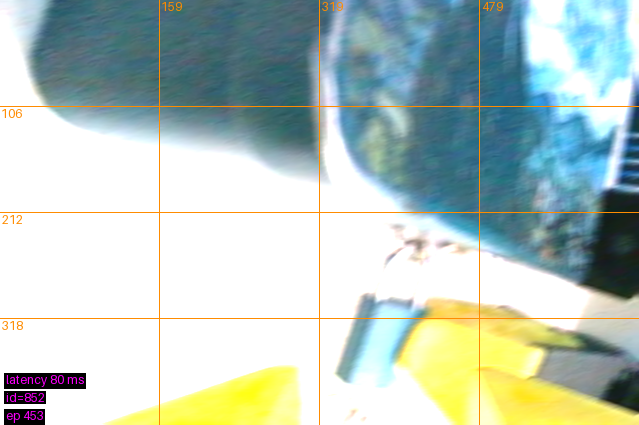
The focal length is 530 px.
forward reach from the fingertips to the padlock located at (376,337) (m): 0.04
